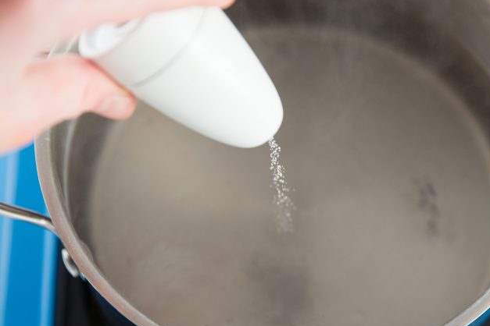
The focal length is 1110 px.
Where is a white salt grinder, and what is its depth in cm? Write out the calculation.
Location: (191, 72)
Edges: (99, 26), (282, 118)
Apparent span = sqrt((282 - 99)^2 + (118 - 26)^2) = 205 px
Real span ≈ 8.5 cm
Depth = focal length * real span / apparent span = 1110 * 8.5 / 205 = 46.0 cm
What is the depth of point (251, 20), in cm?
67.2
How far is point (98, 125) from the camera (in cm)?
62.5
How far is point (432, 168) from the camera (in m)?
0.627
